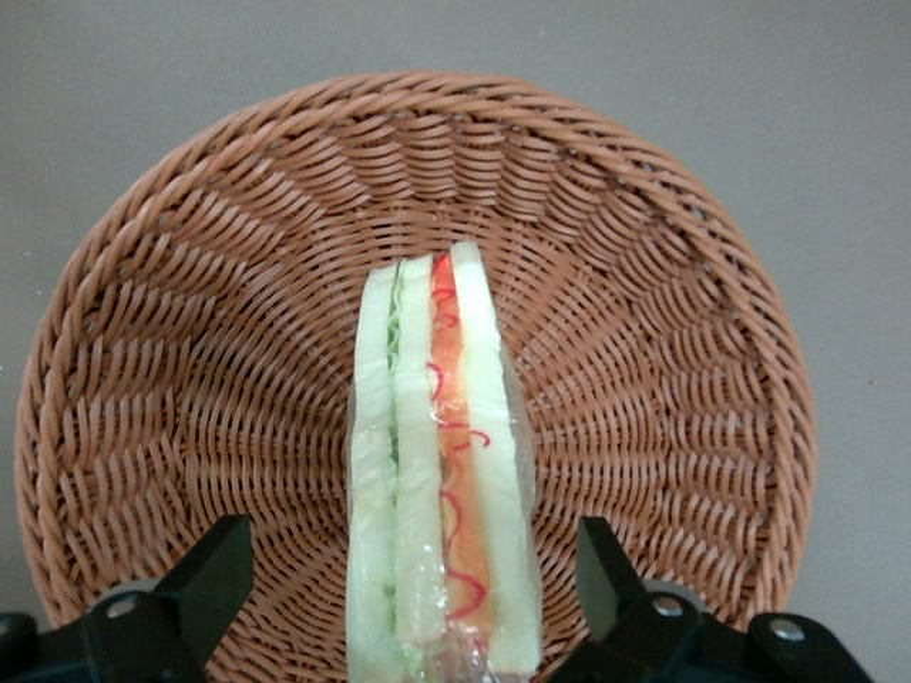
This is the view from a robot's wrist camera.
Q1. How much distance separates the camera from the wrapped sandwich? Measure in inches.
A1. 5.4 inches

